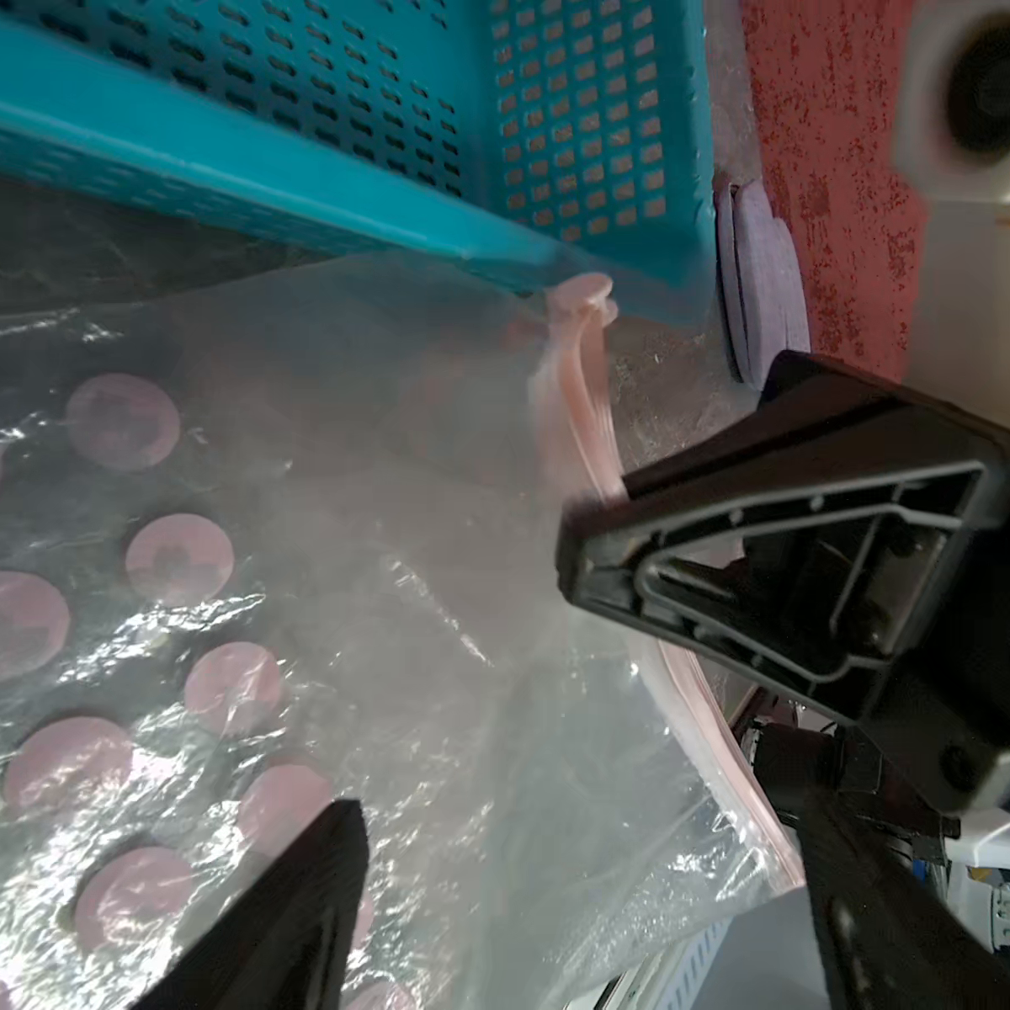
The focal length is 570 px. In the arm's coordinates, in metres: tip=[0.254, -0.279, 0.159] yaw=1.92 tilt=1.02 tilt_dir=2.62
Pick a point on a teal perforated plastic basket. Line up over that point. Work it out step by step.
Teal perforated plastic basket: at (496, 135)
Where the gripper would land: (237, 699)
Gap right in the image ~ 0.093 m
Gap up in the image ~ 0.233 m
Image right, in the arm's axes = (cos(yaw), sin(yaw)) = (cos(1.92), sin(1.92)) = (-0.342, 0.940)
Image up, in the arm's axes = (-sin(yaw), cos(yaw)) = (-0.940, -0.342)
Move = gap right * image right + gap up * image up = 0.093 * (-0.342, 0.940) + 0.233 * (-0.940, -0.342) = (-0.251, 0.008) m
Target = tip + move = (0.254, -0.279) + (-0.251, 0.008) = (0.003, -0.271) m
Length of the move = sqrt((-0.251)**2 + 0.008**2) = 0.251 m
Lined up before moving (within 0.02 m)? 0.251 >= 0.02, so no
